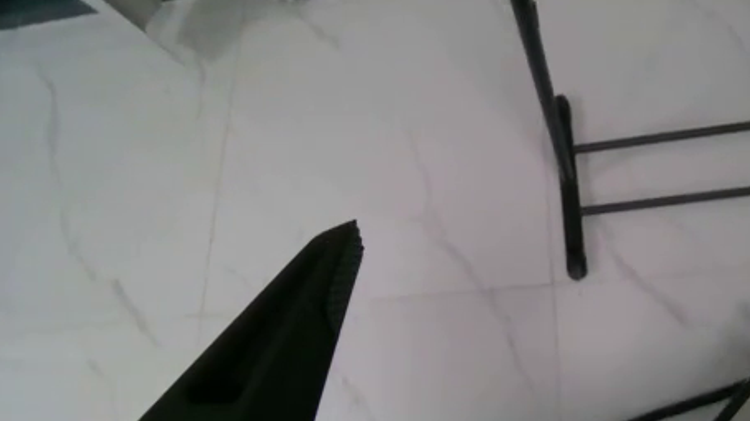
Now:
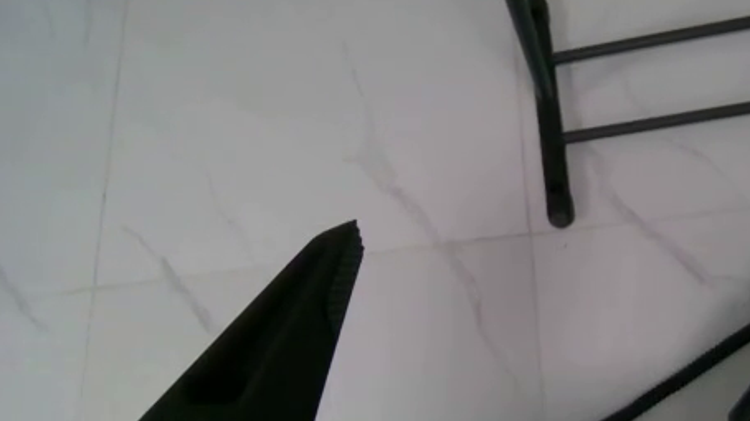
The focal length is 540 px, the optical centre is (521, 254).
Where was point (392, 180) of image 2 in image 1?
[445, 238]
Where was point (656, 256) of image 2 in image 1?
[650, 305]
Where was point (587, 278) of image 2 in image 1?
[596, 320]
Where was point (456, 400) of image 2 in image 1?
[493, 412]
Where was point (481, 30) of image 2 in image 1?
[518, 123]
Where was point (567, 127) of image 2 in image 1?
[583, 203]
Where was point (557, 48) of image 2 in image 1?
[577, 141]
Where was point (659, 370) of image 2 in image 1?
[650, 393]
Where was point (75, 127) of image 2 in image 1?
[187, 184]
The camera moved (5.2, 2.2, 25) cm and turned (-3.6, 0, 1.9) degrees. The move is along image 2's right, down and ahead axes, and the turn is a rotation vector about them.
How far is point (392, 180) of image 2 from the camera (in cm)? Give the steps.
Same point in image 1: (445, 238)
Lens distortion: small
Without the rotation = (445, 238) rotated by (3.6, 0, -1.9) degrees = (444, 206)
Shift in x = 444 − 392 = 52 px
Pixels from centre = 444 − 521 = -77 px
Depth = (focal length × move right − pixels from centre × move ahead) / shift = (540 × 5.2 − (-77) × 25) / 52 = (2808 − (-1925)) / 52 = 4733 / 52 = 91.0 cm
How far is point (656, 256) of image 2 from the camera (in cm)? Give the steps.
Same point in image 1: (650, 305)
Lens distortion: small
Without the rotation = (650, 305) rotated by (3.6, 0, -1.9) degrees = (651, 267)
Shift in y = 267 − 256 = 11 px
Pixels from centre = 267 − 254 = 13 px
Depth = (focal length × move down − pixels from centre × move ahead) / shift = (540 × 2.2 − 13 × 25) / 11 = (1188 − 325) / 11 = 863 / 11 = 78.5 cm
